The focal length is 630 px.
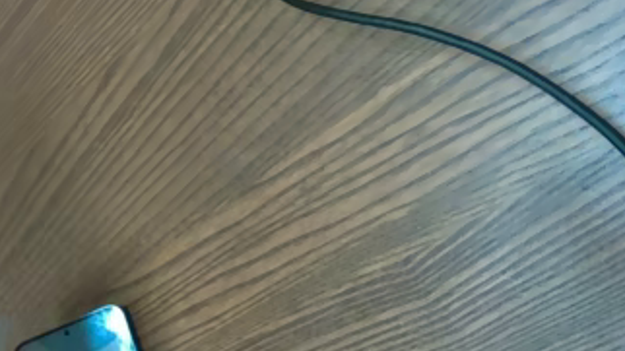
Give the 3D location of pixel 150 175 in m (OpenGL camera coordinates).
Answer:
(-0.097, 0.000, -0.377)

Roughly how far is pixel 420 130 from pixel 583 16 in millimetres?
81

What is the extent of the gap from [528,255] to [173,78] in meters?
0.219

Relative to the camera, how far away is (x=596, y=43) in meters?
0.241

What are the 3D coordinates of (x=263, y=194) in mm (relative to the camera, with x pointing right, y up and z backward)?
(-26, -10, -331)

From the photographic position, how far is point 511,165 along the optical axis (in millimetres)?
261

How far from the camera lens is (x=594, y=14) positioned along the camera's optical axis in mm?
241

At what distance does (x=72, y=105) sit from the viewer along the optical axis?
1.365ft

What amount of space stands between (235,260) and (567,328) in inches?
6.78

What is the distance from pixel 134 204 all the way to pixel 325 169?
5.46 inches

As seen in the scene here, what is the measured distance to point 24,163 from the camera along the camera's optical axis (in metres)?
0.448

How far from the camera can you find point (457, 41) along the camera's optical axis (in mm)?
271

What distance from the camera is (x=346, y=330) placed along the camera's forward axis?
12.04 inches

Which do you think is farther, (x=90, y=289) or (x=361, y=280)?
(x=90, y=289)

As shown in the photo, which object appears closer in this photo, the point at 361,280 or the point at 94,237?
the point at 361,280

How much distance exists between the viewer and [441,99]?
276 millimetres

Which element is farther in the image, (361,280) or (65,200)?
(65,200)
